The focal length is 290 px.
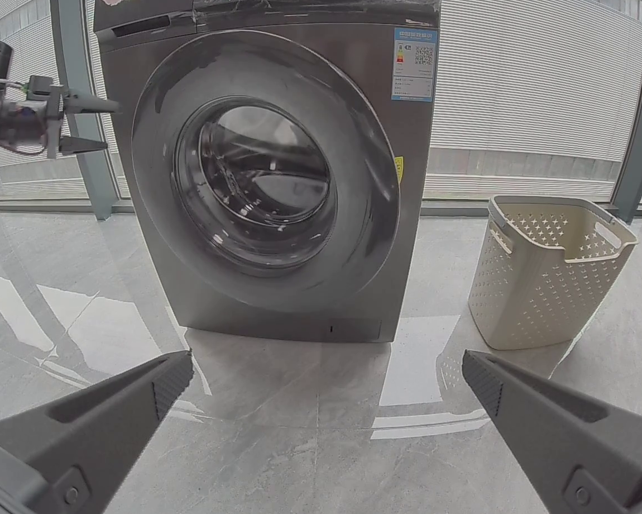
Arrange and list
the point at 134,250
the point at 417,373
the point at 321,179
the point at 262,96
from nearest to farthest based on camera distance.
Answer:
1. the point at 262,96
2. the point at 321,179
3. the point at 417,373
4. the point at 134,250

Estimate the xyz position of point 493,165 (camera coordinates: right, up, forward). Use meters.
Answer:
(0.854, 0.426, 1.239)

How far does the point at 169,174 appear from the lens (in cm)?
49.6

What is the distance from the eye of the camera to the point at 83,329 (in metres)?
0.749

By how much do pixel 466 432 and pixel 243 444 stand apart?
468mm

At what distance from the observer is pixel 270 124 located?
449 mm

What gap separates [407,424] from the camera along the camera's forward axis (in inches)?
22.96

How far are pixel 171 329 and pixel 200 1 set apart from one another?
31.61 inches

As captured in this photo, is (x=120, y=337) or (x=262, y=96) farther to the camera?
(x=120, y=337)

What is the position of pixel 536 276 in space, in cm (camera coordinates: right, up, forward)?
(46.4, -5.9, 54.3)

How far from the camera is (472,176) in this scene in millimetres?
1282

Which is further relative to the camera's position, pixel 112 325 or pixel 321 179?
pixel 112 325

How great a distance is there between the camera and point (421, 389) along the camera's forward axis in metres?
0.648

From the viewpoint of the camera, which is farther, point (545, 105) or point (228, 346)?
point (545, 105)

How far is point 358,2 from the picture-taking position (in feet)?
0.997

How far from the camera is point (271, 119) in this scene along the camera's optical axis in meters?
0.442

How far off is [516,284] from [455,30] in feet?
3.306

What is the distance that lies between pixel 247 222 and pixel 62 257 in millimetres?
1097

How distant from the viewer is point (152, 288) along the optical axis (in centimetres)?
92.3

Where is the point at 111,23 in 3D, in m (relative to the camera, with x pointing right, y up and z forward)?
(-0.358, 0.375, 0.316)

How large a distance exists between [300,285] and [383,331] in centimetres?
24.7

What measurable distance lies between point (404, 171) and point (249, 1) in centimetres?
36.5

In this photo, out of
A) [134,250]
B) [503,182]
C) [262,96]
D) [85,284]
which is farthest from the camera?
[503,182]
